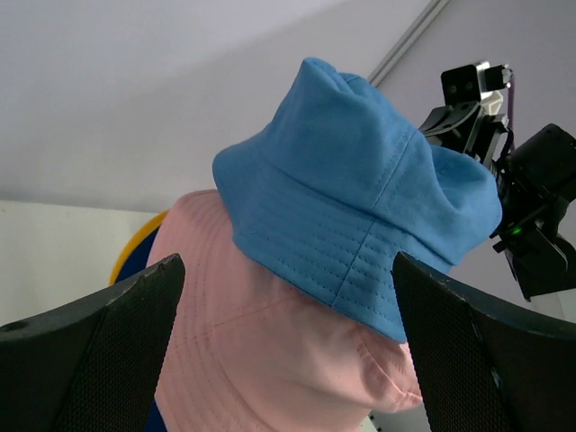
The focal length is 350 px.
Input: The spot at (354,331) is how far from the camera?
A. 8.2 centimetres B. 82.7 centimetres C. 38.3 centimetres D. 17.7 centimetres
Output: D
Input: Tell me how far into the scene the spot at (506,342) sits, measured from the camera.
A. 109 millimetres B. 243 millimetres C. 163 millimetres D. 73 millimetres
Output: D
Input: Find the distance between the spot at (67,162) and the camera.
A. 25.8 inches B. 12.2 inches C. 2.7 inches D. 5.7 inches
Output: A
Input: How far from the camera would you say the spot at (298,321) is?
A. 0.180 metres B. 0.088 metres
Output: A
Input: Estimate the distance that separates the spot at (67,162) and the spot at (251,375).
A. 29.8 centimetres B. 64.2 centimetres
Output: B
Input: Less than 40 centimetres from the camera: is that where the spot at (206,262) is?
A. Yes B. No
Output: A
